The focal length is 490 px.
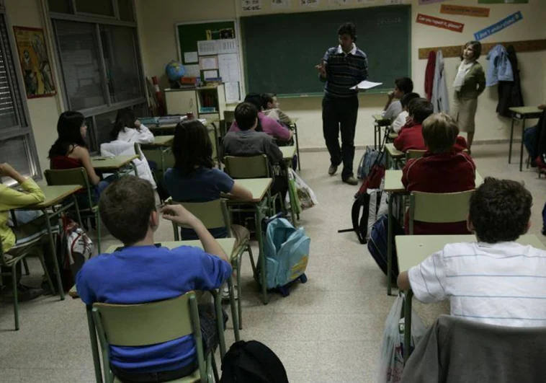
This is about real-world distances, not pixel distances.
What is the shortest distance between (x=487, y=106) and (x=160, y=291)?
6.84 meters

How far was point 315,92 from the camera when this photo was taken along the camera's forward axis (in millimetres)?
7438

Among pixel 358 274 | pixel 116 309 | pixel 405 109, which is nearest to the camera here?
pixel 116 309

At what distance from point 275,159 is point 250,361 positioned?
220cm

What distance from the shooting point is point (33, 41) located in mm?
4727

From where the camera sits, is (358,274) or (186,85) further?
(186,85)

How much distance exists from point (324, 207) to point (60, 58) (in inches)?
123

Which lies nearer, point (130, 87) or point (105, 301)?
point (105, 301)

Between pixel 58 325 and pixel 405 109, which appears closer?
pixel 58 325

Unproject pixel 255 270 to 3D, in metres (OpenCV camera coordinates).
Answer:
(-0.11, 0.51, 3.18)

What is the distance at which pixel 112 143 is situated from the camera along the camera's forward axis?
16.2 feet

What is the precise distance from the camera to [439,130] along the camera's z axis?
2561mm

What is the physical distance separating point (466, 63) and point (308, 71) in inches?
86.2

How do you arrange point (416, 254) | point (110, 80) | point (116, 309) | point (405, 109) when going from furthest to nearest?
point (110, 80) → point (405, 109) → point (416, 254) → point (116, 309)

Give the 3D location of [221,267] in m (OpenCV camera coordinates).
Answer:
(-0.17, 0.25, 1.66)

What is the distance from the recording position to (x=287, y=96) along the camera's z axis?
295 inches

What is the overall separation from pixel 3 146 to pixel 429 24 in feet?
18.4

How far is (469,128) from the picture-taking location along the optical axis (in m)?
6.58

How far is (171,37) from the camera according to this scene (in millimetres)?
7488

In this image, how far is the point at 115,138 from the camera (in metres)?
5.22

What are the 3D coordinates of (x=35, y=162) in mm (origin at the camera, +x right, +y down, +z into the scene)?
(-2271, -276, 4730)

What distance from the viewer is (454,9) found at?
690 cm

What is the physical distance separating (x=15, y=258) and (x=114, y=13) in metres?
4.61
